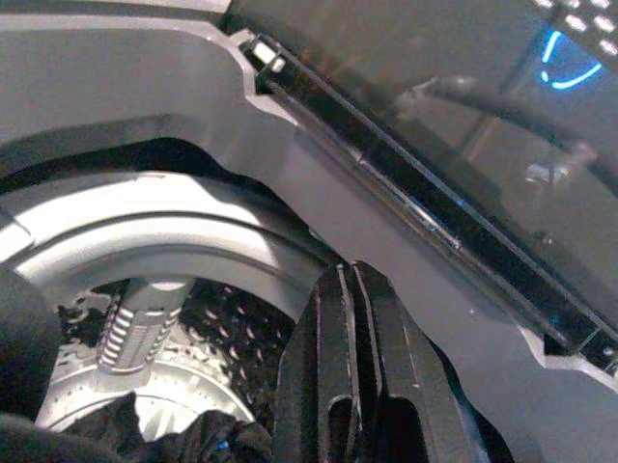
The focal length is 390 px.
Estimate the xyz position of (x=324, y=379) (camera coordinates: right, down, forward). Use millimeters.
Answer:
(3, 27, 68)

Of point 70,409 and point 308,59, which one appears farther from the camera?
point 70,409

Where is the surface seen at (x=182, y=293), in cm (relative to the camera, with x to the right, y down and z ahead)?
(-12.8, 6.9, 39.3)

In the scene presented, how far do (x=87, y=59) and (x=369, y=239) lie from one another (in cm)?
20.8

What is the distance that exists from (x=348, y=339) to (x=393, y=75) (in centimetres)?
23.8

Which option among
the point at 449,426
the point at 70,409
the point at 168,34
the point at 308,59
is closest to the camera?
the point at 449,426

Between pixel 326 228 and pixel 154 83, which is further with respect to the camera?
pixel 326 228

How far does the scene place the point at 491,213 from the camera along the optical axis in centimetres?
26.3

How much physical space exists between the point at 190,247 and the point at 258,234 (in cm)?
6.1

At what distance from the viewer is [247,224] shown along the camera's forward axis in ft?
1.127

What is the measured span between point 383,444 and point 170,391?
616 millimetres

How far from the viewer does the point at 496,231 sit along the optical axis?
254mm

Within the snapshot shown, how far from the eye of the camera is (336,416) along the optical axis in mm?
66

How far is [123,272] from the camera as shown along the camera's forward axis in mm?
324

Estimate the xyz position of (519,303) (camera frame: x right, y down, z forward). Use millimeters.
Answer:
(141, 52, 256)

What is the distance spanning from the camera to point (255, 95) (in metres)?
0.284

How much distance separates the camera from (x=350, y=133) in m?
0.285

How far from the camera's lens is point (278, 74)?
297 mm

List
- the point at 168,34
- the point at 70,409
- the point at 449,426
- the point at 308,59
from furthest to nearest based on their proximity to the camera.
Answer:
the point at 70,409, the point at 308,59, the point at 168,34, the point at 449,426

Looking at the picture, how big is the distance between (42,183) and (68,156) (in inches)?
0.98

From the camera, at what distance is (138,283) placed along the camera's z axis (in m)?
0.363

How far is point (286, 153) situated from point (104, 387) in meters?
0.455

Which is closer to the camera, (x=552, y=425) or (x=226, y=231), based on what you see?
(x=552, y=425)
